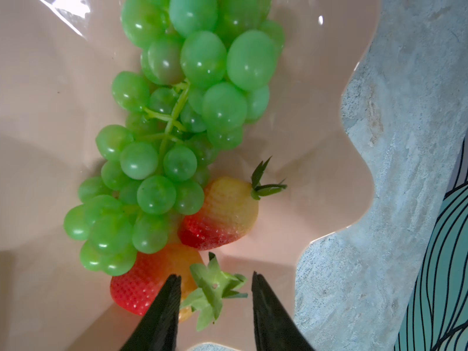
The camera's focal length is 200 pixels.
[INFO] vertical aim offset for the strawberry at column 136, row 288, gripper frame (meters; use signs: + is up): -0.013
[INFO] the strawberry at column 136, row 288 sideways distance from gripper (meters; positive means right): -0.042
